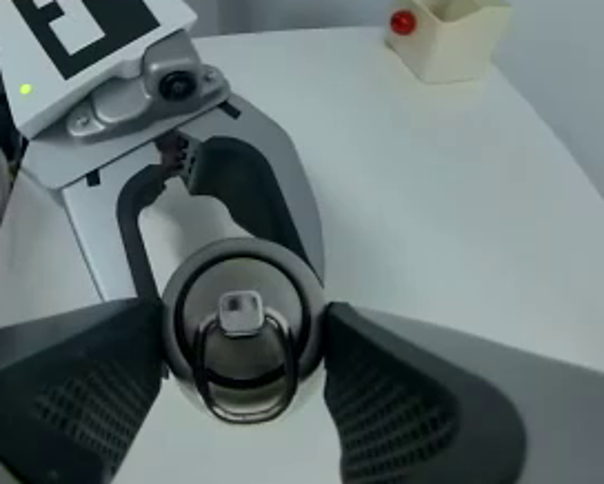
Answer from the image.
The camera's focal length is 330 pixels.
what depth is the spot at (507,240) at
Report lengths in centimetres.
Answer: Close to 30 centimetres.
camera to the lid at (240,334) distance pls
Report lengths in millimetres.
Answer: Its depth is about 97 millimetres.
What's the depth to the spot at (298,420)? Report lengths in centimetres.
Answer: 23 centimetres or so.
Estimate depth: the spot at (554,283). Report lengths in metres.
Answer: Somewhere near 0.28 metres.
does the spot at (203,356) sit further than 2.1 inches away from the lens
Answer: Yes
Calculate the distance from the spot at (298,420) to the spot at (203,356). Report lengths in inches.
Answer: roughly 6 inches
